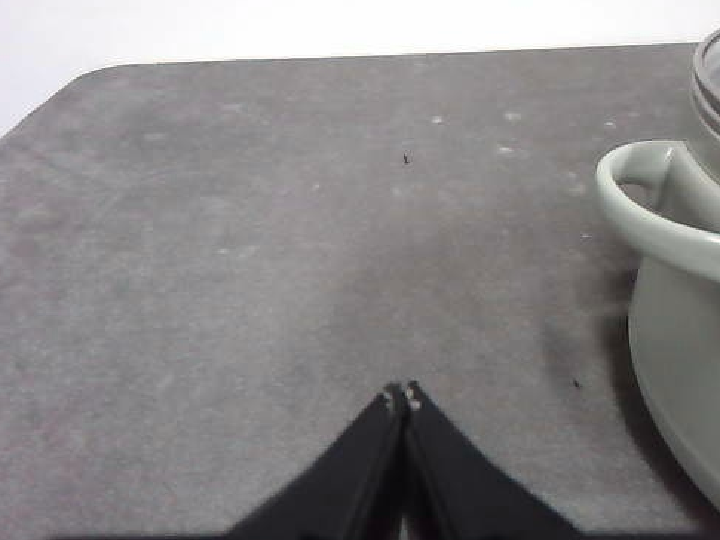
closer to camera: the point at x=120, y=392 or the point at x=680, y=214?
the point at x=680, y=214
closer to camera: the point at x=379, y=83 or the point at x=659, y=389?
the point at x=659, y=389
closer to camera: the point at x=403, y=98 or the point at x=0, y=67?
the point at x=403, y=98
